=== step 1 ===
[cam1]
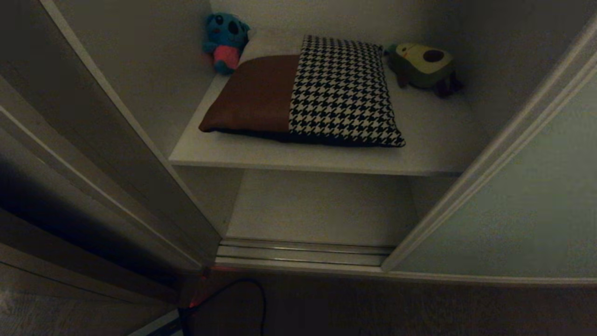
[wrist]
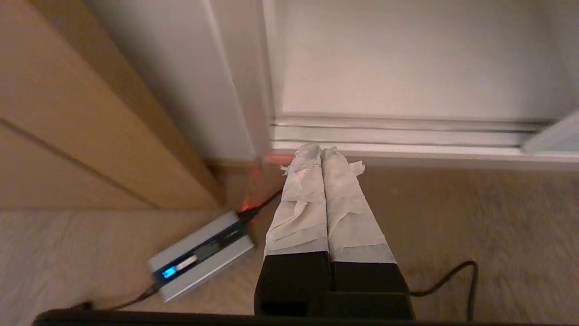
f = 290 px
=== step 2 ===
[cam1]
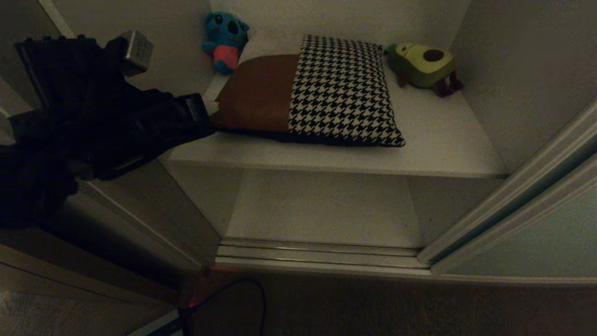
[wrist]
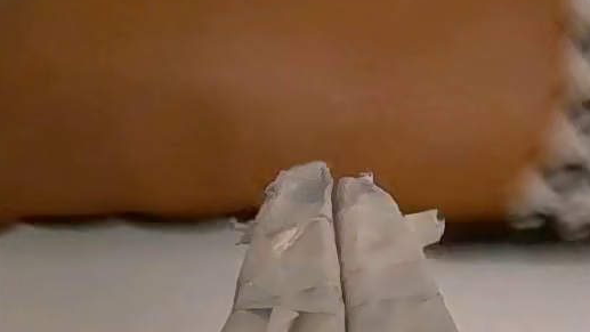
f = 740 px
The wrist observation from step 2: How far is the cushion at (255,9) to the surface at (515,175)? About 9.9 cm
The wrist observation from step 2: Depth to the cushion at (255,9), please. About 21.8 cm
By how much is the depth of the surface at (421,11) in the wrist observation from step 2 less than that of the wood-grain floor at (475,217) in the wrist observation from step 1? 48.6 cm
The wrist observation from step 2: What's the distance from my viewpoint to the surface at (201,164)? About 20.4 cm
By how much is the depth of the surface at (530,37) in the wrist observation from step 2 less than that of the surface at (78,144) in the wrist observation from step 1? 16.1 cm
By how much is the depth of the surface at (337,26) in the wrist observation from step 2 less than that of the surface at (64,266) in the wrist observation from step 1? 43.5 cm
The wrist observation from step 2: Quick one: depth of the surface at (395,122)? About 22.5 cm
